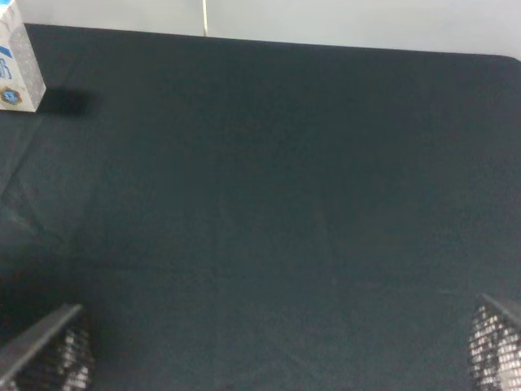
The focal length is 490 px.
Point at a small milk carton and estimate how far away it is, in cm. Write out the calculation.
Pixel: (17, 70)
Opposite edges: (23, 22), (23, 111)
Apparent size = 111 - 22 = 89 px
Actual size ≈ 8.6 cm
Depth = focal length · actual size / apparent size = 490 · 8.6 / 89 = 47.3 cm
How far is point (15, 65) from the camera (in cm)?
47.1
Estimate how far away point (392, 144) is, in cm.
50.8
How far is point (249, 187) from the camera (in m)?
0.46
